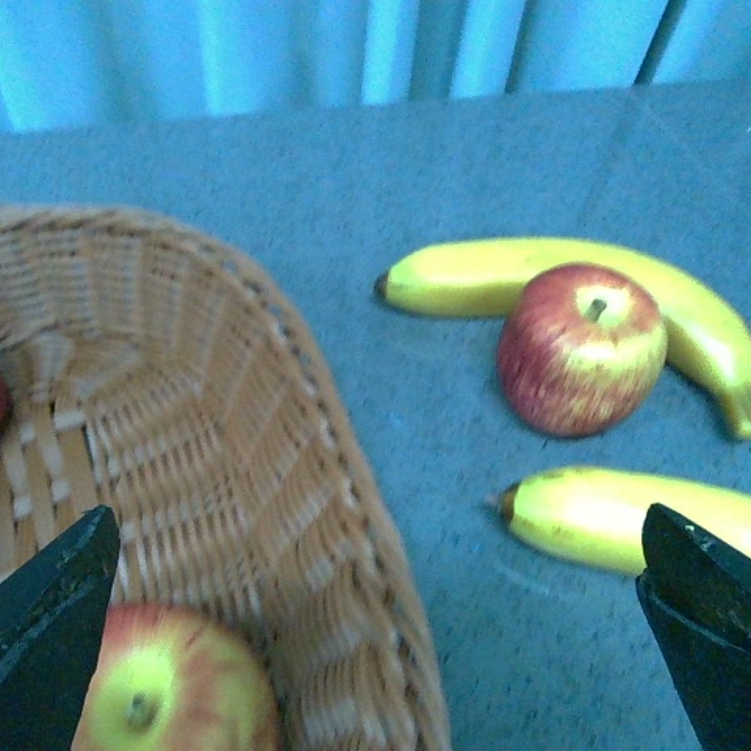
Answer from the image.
Operator: If the camera-carrying gripper advances 6 cm, do the fingertips stop short of the point even with the red-yellow apple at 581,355? Answer yes or no.
Robot: Yes.
Operator: do the fingertips overshoot the long banana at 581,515 when the gripper goes 20 cm forward? Answer yes or no.
Robot: Yes.
Operator: Is the wicker basket at 177,402 to the right of the parallel jaws? Answer yes or no.
Robot: No.
Operator: To avoid the red-yellow apple, does the gripper go right or left?
Robot: Left.
Operator: Which horizontal direction must the long banana itself travel to be centred in the picture?
Robot: Left.
Operator: Does the wicker basket at 177,402 need to move down or up in the image so that it reaches the long banana?
Robot: Down.
Operator: Moving forward 30 cm, would the gripper's fingertips stop short of the wicker basket at 177,402? Answer yes or no.
Robot: No.
